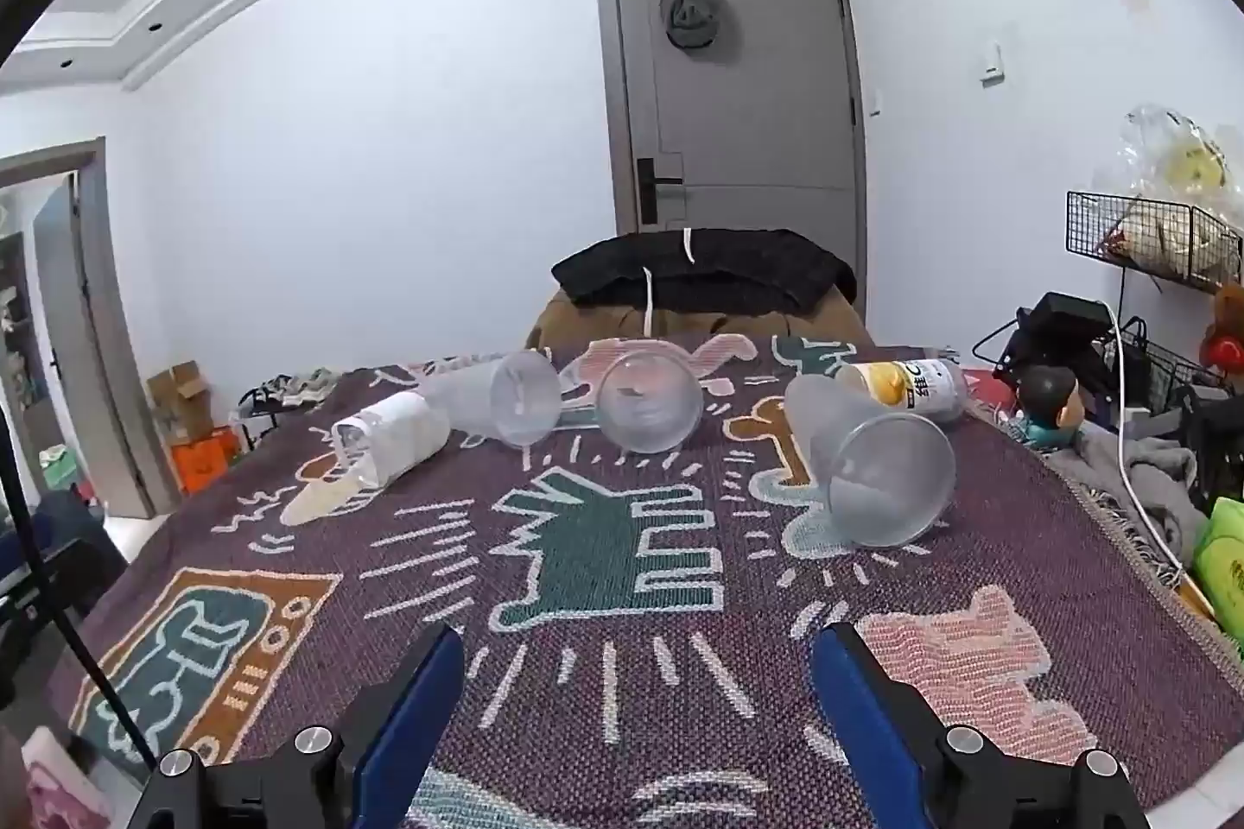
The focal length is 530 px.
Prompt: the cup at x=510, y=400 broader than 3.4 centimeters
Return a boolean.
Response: true

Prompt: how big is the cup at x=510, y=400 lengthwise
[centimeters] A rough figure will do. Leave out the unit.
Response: 11

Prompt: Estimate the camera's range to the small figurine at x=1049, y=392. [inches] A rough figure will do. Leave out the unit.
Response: 14

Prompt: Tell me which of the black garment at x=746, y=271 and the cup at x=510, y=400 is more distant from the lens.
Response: black garment

